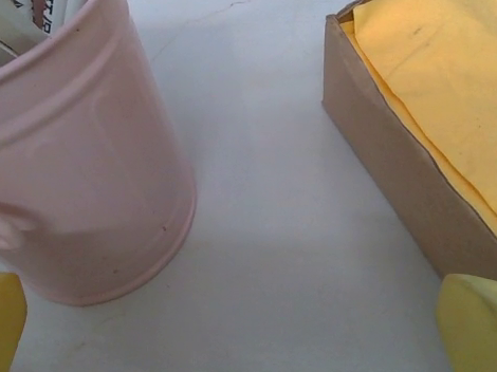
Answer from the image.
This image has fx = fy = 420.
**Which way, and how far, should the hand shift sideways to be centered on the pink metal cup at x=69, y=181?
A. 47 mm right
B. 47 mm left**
B

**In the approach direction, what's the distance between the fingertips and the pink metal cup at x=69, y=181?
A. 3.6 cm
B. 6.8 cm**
A

